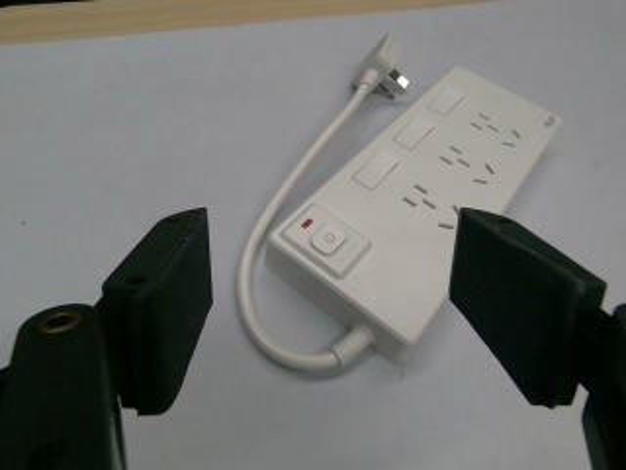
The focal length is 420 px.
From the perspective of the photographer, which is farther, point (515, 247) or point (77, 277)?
point (77, 277)

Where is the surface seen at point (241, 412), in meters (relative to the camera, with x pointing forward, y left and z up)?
(0.183, 0.031, -0.077)

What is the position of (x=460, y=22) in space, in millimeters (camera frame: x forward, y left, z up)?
(397, -138, 199)

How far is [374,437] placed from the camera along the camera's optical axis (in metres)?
0.18

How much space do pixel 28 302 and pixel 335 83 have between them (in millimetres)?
249

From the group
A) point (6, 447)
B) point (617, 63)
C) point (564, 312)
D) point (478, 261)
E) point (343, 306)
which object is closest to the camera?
point (6, 447)

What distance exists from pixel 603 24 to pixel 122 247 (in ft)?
1.63

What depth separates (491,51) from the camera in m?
0.38

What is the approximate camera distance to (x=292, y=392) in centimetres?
19.1

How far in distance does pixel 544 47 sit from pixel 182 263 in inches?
16.72

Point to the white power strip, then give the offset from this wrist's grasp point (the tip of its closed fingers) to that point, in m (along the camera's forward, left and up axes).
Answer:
(423, 210), offset (0.116, -0.051, 0.020)

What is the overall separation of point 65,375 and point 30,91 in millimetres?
295

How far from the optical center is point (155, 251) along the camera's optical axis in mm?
84

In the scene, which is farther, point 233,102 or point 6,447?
point 233,102

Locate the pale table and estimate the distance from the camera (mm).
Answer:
[87,138], 263 mm

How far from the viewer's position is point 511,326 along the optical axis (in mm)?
88

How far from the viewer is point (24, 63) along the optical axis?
294 mm

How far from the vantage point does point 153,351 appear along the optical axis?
0.07 m

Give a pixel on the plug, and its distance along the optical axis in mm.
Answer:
[386,79], 311 mm

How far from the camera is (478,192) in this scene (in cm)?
24.2
